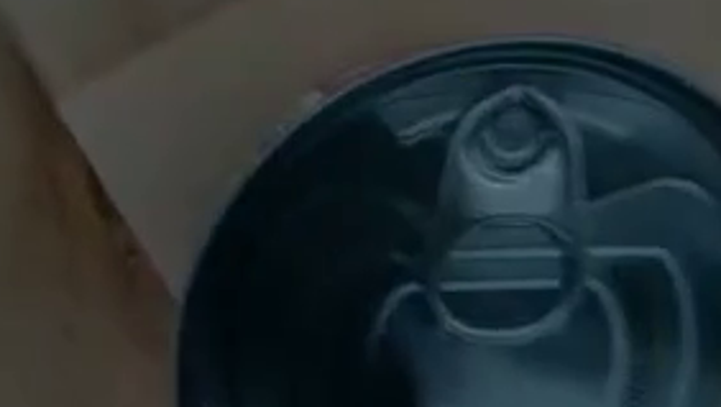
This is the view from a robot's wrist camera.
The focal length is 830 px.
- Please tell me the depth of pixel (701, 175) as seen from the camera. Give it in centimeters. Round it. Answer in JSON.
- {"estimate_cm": 12}
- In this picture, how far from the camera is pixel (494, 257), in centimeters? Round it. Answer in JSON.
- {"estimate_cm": 12}
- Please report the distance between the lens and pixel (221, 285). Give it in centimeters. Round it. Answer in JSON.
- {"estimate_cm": 12}
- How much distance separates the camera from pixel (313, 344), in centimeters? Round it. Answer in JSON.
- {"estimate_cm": 12}
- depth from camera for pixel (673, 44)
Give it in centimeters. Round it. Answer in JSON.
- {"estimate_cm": 13}
